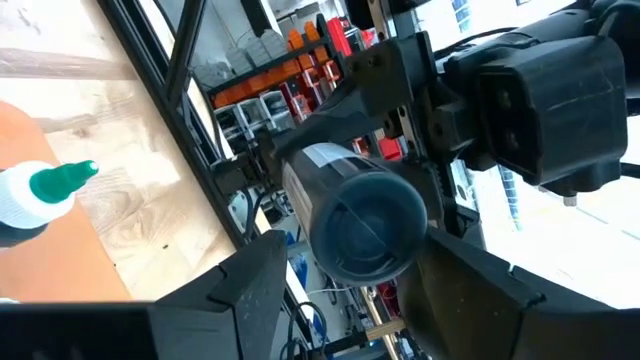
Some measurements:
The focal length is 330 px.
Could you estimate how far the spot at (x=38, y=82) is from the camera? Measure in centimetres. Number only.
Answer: 27.5
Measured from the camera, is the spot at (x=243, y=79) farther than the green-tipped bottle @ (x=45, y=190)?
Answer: yes
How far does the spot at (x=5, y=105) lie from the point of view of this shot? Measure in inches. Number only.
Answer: 6.7
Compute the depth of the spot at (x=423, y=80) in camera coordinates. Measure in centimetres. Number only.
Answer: 16.5
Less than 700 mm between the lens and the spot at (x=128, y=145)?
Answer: yes
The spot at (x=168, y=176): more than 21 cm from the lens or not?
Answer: yes
